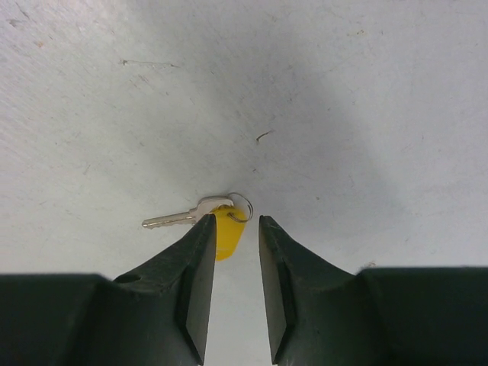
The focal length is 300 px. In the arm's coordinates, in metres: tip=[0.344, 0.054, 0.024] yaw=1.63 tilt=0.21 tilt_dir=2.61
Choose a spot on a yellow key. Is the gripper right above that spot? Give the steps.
Yellow key: at (229, 229)
Where the gripper would land: (233, 196)
Error right in the image: about -0.002 m
Error up in the image: about -0.022 m
Image right, in the arm's axes = (cos(yaw), sin(yaw)) = (cos(1.63), sin(1.63)) = (-0.059, 0.998)
Image up, in the arm's axes = (-sin(yaw), cos(yaw)) = (-0.998, -0.059)
Move = error right * image right + error up * image up = -0.002 * (-0.059, 0.998) + (-0.022) * (-0.998, -0.059) = (0.022, -0.001) m
New position = tip + move = (0.344, 0.054) + (0.022, -0.001) = (0.366, 0.053) m
Length of the move = sqrt(0.022^2 + (-0.001)^2) = 0.022 m
Lined up (within 0.02 m)? 0.022 >= 0.02, so no
